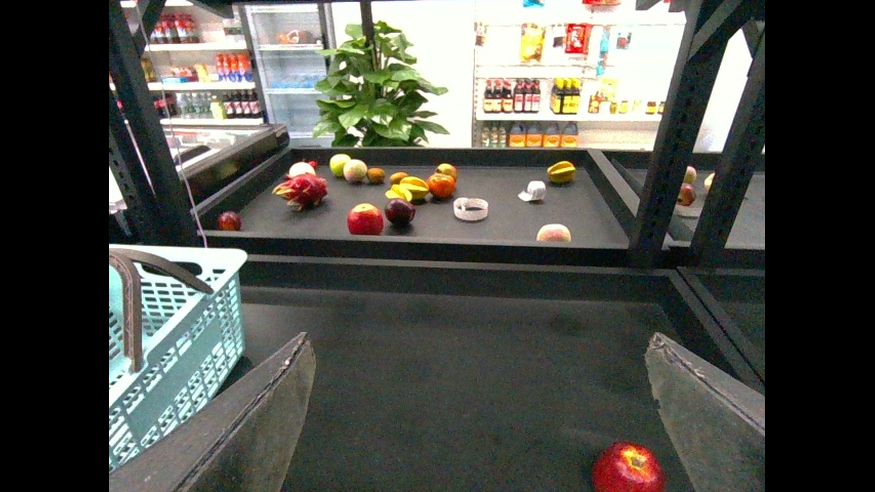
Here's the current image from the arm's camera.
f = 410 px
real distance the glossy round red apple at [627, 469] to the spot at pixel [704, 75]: 58.4 centimetres
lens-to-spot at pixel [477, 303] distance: 80.9 centimetres
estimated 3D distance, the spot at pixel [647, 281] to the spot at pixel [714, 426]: 78.5 centimetres
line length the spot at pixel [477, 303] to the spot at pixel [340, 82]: 172.1 centimetres
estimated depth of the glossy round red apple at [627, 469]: 44.9 centimetres
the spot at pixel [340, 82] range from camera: 210.1 centimetres
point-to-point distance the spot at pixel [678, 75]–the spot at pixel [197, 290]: 77.6 centimetres
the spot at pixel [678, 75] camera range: 64.1 centimetres
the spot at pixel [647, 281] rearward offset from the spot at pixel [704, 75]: 15.0 centimetres
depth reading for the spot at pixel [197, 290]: 52.5 centimetres
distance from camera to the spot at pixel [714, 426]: 7.7 centimetres
